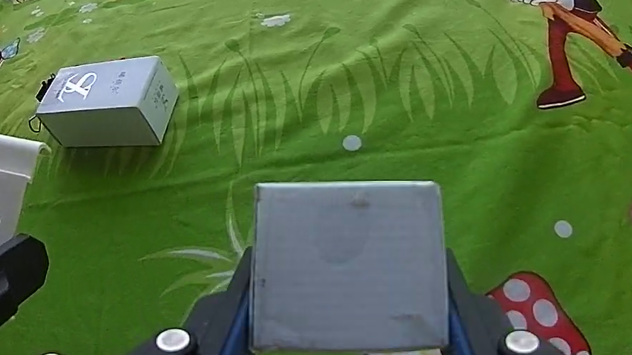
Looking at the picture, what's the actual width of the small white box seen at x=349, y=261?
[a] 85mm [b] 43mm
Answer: [b] 43mm
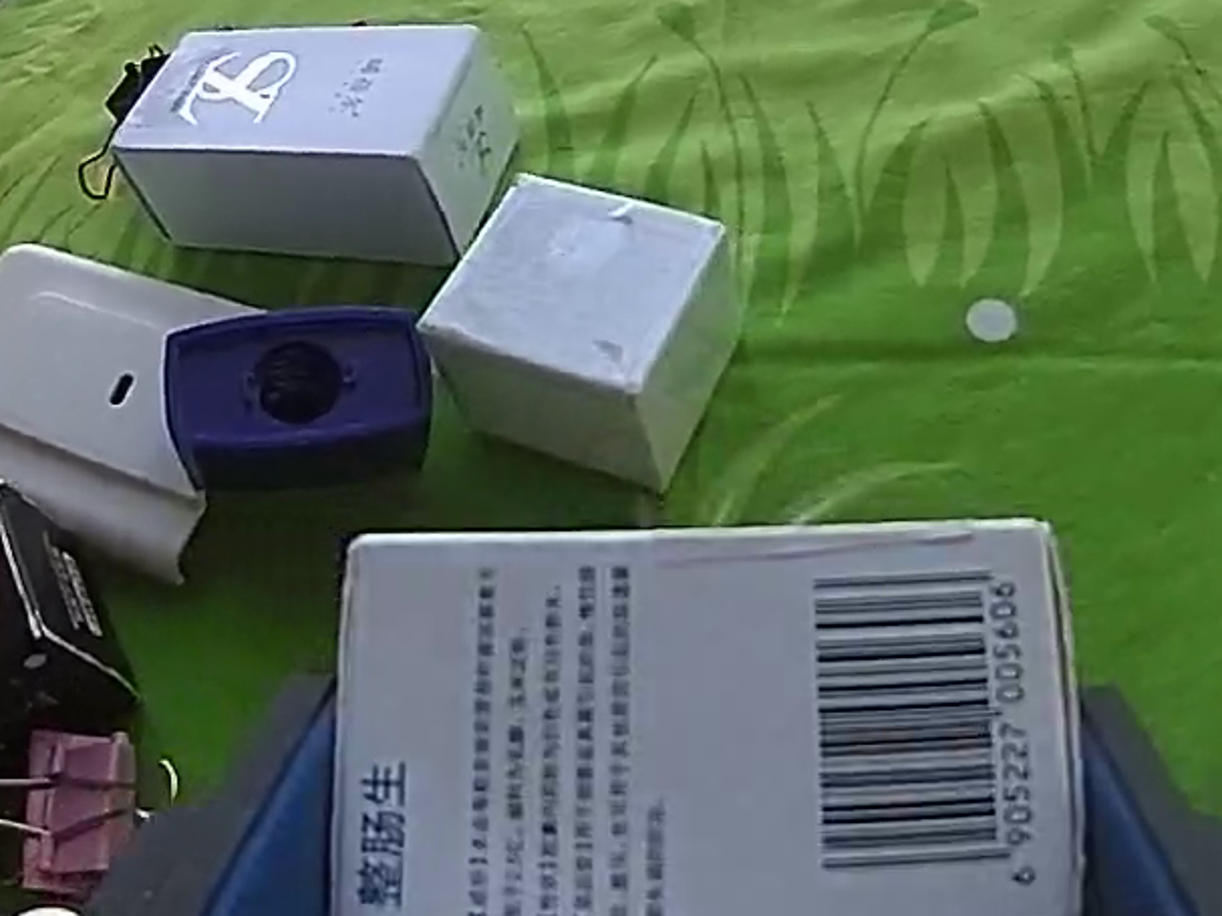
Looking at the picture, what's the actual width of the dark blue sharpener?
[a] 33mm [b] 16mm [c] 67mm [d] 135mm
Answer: [a] 33mm
